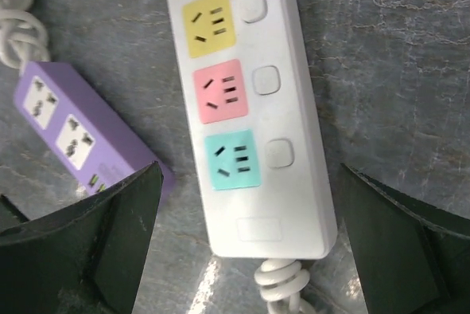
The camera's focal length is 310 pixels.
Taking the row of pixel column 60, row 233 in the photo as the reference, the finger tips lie above it.
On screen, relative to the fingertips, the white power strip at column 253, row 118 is higher.
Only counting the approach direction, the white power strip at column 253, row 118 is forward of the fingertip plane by 4.0cm.
